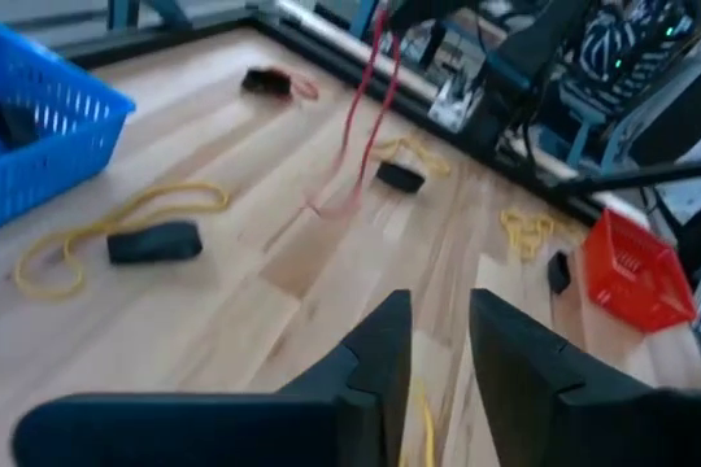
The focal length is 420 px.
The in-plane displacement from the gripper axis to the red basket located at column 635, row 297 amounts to 24.2 centimeters right and 16.5 centimeters down.
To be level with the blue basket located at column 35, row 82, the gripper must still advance 21.2 centimeters.
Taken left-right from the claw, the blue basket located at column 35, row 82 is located 26.9 centimeters left.
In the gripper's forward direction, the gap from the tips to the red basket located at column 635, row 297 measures 31.6 centimeters.
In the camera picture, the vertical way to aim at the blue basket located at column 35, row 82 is up.
